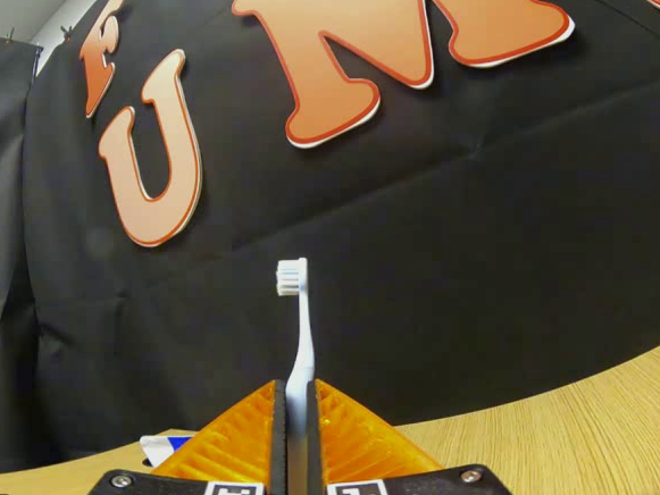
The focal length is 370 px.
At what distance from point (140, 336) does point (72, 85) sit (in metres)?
0.78

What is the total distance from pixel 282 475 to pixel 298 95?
16.50 inches

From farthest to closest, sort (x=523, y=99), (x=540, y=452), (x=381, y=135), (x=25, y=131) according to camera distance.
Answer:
1. (x=25, y=131)
2. (x=381, y=135)
3. (x=523, y=99)
4. (x=540, y=452)

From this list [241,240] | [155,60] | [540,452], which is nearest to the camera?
[540,452]

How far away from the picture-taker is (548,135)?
28.9 centimetres

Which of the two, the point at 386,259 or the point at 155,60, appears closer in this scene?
the point at 386,259

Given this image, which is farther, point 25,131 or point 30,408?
point 25,131

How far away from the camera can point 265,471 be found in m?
0.08

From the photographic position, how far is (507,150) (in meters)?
0.31

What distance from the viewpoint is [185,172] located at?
19.88 inches

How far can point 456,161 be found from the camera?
1.099 feet

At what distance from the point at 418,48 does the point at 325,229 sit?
0.827 ft

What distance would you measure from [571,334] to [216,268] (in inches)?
17.96

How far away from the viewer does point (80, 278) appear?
649mm

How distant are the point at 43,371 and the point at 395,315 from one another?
32.66 inches

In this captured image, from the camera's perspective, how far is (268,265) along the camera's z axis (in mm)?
453

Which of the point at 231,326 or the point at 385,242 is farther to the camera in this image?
the point at 231,326

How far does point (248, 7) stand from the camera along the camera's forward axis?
0.41 m

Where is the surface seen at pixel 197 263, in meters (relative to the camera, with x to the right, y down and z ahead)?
(-0.196, 0.029, 0.516)

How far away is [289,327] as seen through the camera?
1.472 ft

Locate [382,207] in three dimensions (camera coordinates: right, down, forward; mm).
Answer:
(55, -47, 377)

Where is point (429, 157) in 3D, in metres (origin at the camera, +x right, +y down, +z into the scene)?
(0.101, -0.100, 0.346)

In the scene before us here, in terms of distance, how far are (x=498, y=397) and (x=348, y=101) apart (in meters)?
0.40
